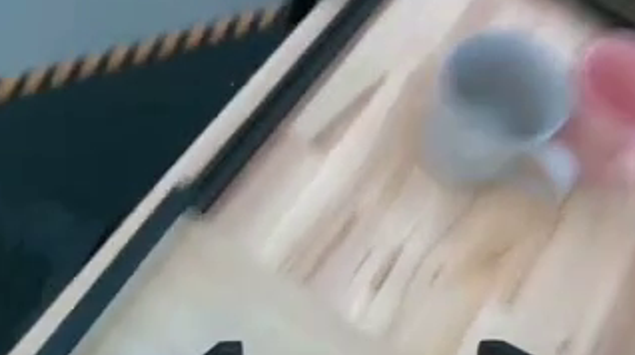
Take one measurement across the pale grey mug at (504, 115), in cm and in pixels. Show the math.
Actual span: about 12.9 cm
Endpoints: (498, 180), (512, 31)
Apparent span = sqrt((512 - 498)^2 + (180 - 31)^2) = 150 px
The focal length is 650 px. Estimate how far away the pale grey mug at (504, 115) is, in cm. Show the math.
Depth = focal length * actual span / apparent span = 650 * 12.9 / 150 = 55.9 cm
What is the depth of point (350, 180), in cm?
59.4
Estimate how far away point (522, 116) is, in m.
0.558
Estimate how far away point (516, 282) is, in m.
0.574
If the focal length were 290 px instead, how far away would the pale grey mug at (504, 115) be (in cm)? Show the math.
Depth = focal length * actual span / apparent span = 290 * 12.9 / 150 = 24.9 cm
